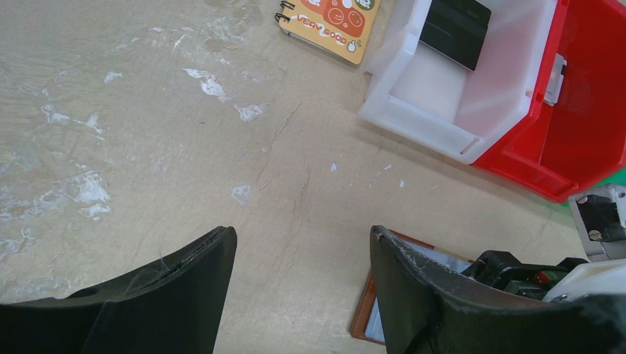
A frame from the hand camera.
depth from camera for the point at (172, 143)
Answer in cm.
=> 25.2 cm.
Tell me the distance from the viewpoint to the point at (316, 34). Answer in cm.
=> 27.4 cm.
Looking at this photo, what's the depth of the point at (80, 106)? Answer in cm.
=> 23.5 cm.
